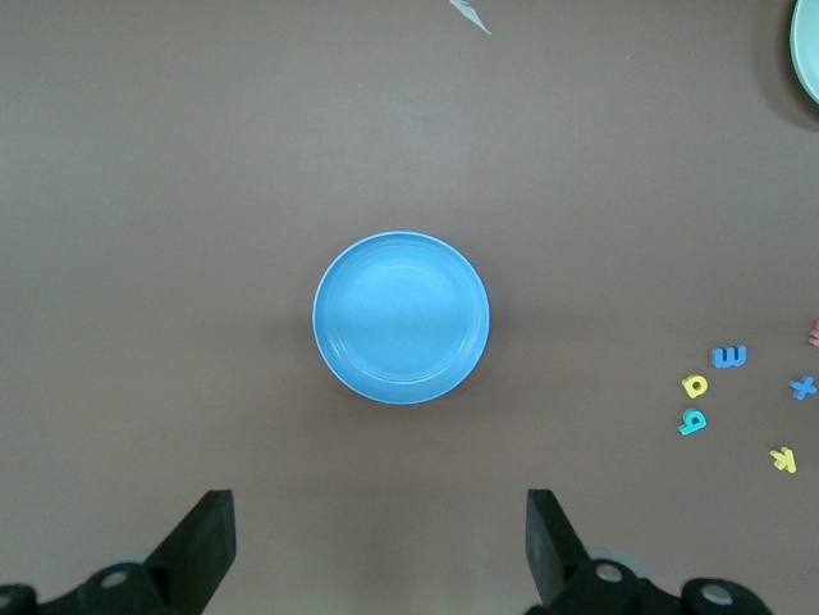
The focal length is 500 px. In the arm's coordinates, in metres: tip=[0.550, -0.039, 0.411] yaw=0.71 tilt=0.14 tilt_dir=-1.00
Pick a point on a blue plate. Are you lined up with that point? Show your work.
Blue plate: pixel (402, 304)
Where the gripper would land: (410, 287)
Error right in the picture ≈ -0.010 m
Error up in the picture ≈ -0.019 m
Picture right, in the arm's axes = (cos(yaw), sin(yaw)) = (cos(0.71), sin(0.71)) = (0.758, 0.652)
Picture up, in the arm's axes = (-sin(yaw), cos(yaw)) = (-0.652, 0.758)
Move = error right · picture right + error up · picture up = -0.010 · (0.758, 0.652) + (-0.019) · (-0.652, 0.758) = (0.005, -0.021) m
Target = tip + move = (0.550, -0.039) + (0.005, -0.021) = (0.555, -0.060) m
Length of the move = √(0.005² + (-0.021)²) = 0.022 m
Lined up (within 0.02 m)? 0.022 ≥ 0.02, so no
